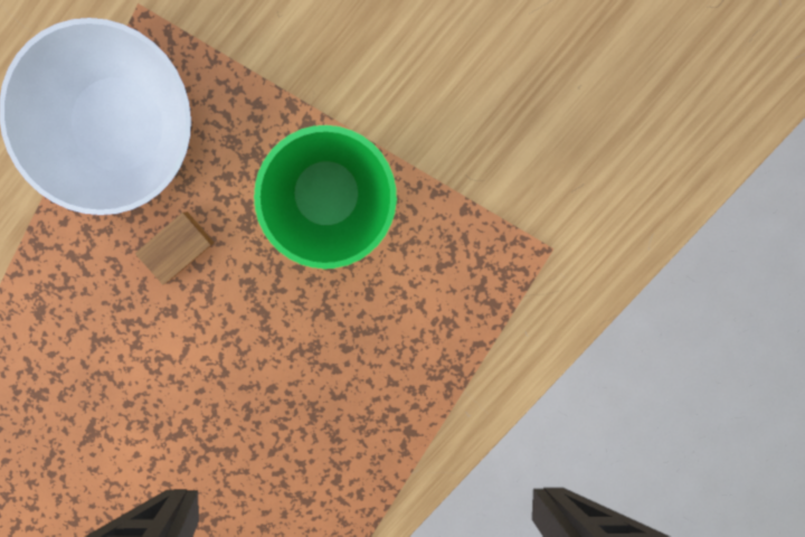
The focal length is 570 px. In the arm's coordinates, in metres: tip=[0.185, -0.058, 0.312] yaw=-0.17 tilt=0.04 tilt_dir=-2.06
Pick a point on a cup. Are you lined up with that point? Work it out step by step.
Cup: at (324, 197)
Going straight down, the gripper lands at: (340, 283)
Offset right in the image ≈ -0.010 m
Offset up in the image ≈ 0.059 m
Image right, in the arm's axes = (cos(yaw), sin(yaw)) = (cos(-0.17), sin(-0.17)) = (0.986, -0.169)
Image up, in the arm's axes = (-sin(yaw), cos(yaw)) = (0.169, 0.986)
Move = offset right · image right + offset up · image up = -0.010 · (0.986, -0.169) + 0.059 · (0.169, 0.986) = (0.000, 0.060) m
Goal = tip + move = (0.185, -0.058) + (0.000, 0.060) = (0.185, 0.002) m
Distance to move = √(0.000² + 0.060²) = 0.060 m
Lined up (within 0.02 m)? 0.060 ≥ 0.02, so no
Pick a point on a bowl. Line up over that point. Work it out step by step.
Bowl: at (94, 116)
Going straight down, the gripper lands at: (340, 283)
Offset right in the image ≈ -0.161 m
Offset up in the image ≈ 0.110 m
Image right, in the arm's axes = (cos(yaw), sin(yaw)) = (cos(-0.17), sin(-0.17)) = (0.986, -0.169)
Image up, in the arm's axes = (-sin(yaw), cos(yaw)) = (0.169, 0.986)
Move = offset right · image right + offset up · image up = -0.161 · (0.986, -0.169) + 0.110 · (0.169, 0.986) = (-0.140, 0.136) m
Goal = tip + move = (0.185, -0.058) + (-0.140, 0.136) = (0.045, 0.078) m
Distance to move = √((-0.140)² + 0.136²) = 0.195 m
Lined up already (within 0.02 m)? 0.195 ≥ 0.02, so no
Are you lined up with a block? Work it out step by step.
Block: at (174, 247)
Going straight down, the gripper lands at: (340, 283)
Offset right in the image ≈ -0.109 m
Offset up in the image ≈ 0.026 m
Image right, in the arm's axes = (cos(yaw), sin(yaw)) = (cos(-0.17), sin(-0.17)) = (0.986, -0.169)
Image up, in the arm's axes = (-sin(yaw), cos(yaw)) = (0.169, 0.986)
Move = offset right · image right + offset up · image up = -0.109 · (0.986, -0.169) + 0.026 · (0.169, 0.986) = (-0.103, 0.044) m
Goal = tip + move = (0.185, -0.058) + (-0.103, 0.044) = (0.082, -0.014) m
Distance to move = √((-0.103)² + 0.044²) = 0.112 m
Lined up (within 0.02 m)? 0.112 ≥ 0.02, so no
